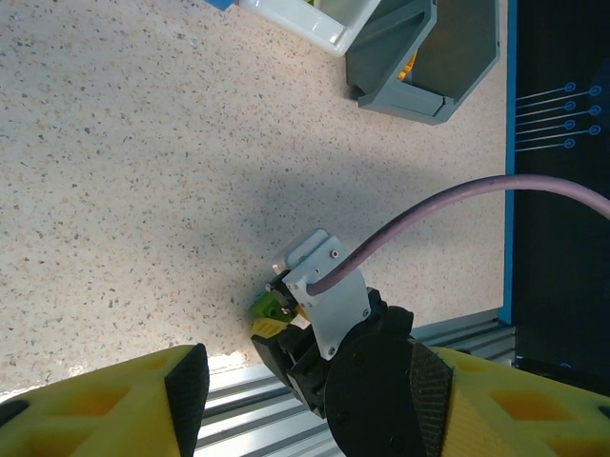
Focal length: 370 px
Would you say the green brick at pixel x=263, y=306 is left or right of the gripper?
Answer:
Pretty sure it's left.
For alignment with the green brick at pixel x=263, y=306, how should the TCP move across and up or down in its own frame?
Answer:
It's 4.3 centimetres to the left and 14.5 centimetres down.
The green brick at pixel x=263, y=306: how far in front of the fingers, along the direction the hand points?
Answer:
I'd say 20.2 centimetres.
